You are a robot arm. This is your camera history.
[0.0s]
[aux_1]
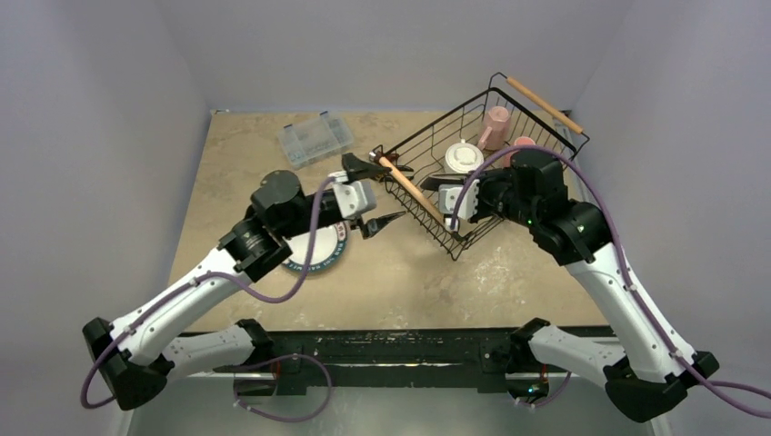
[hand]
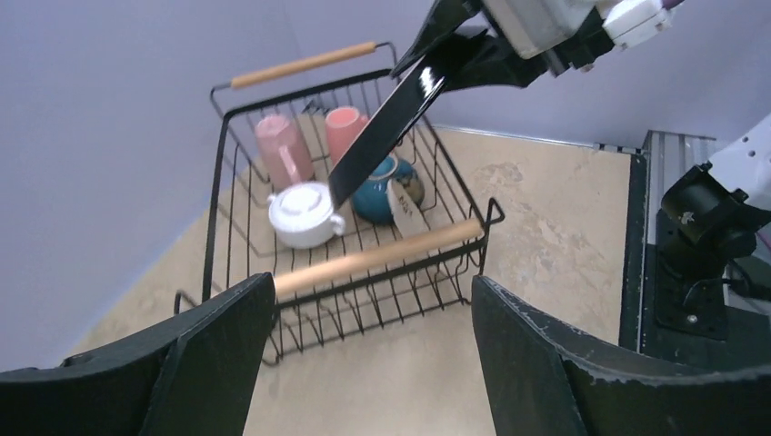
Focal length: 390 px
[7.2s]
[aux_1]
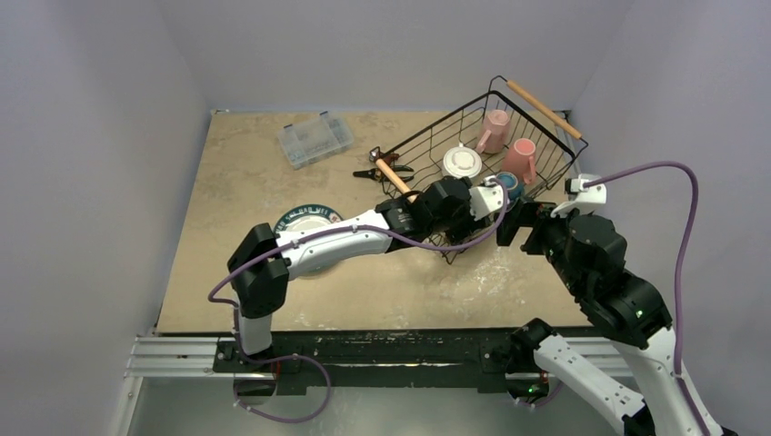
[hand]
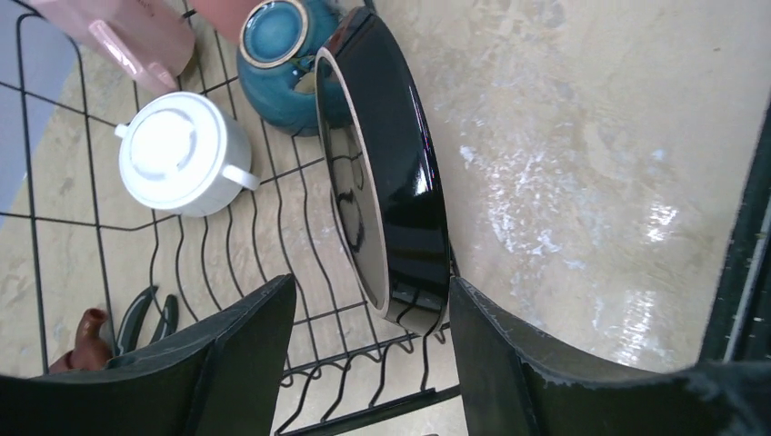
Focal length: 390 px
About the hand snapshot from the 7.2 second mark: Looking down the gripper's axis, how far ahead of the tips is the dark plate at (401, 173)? 4.8 centimeters
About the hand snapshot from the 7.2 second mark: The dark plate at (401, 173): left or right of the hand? right
